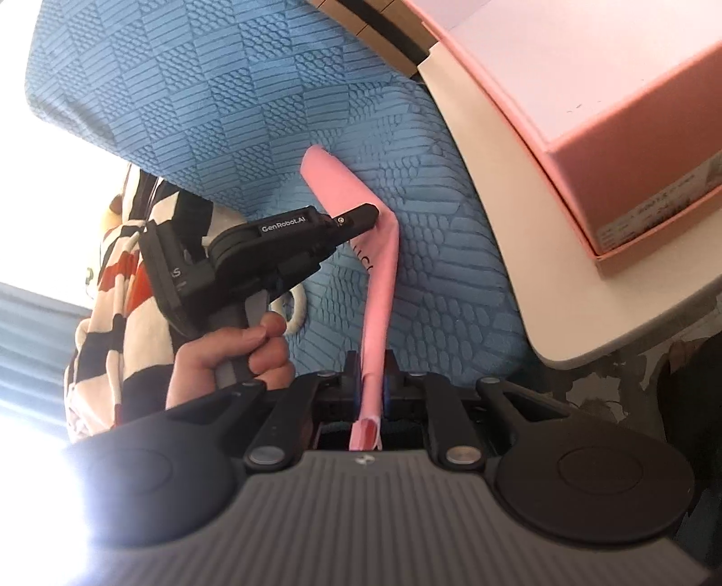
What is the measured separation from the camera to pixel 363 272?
0.289 meters

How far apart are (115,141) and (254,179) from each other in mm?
237

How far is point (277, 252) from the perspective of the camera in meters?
0.192

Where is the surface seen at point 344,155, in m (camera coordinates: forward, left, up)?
(0.385, 0.025, 0.159)

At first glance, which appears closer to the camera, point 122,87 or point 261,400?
point 261,400

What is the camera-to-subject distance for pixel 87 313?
6.340 feet

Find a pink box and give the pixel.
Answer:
(564, 90)

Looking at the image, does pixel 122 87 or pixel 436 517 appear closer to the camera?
pixel 436 517

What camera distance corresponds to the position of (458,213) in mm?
234

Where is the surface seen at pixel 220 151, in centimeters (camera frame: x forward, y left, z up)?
(42.2, 20.6, 19.3)

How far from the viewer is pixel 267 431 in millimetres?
64

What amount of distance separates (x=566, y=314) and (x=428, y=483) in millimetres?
142

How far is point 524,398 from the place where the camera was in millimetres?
78

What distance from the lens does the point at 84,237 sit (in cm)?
164.9

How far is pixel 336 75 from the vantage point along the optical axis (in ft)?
1.110

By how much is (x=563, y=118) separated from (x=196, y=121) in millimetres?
425

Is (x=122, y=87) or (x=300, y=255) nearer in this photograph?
(x=300, y=255)

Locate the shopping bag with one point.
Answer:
[384, 280]

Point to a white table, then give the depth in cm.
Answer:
(519, 226), 19.4 cm

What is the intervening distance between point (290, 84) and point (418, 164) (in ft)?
0.693
